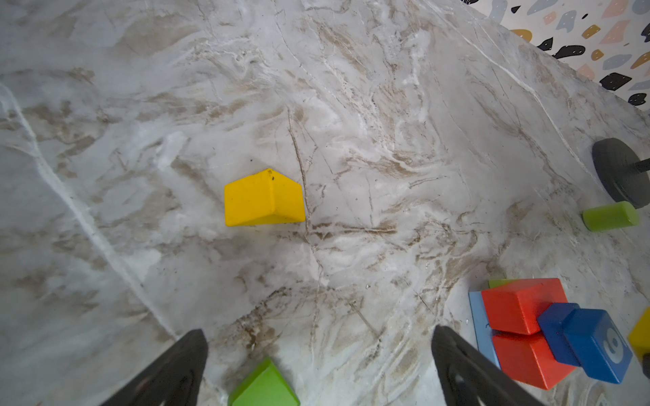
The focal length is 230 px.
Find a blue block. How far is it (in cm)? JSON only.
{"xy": [551, 319], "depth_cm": 16.7}
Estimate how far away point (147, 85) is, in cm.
16.7
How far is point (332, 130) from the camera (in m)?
0.212
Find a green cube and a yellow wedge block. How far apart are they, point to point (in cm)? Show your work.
Green cube: pixel (265, 389), depth ≈ 13.1 cm
Yellow wedge block: pixel (265, 199), depth ≈ 14.7 cm
Difference across the image ≈ 10.3 cm
Depth difference = 14.7 − 13.1 = 1.6 cm
Straight-line distance = √(difference across the image² + depth difference²) = √(10.3² + 1.6²) = 10.4 cm
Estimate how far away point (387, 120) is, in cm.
23.8
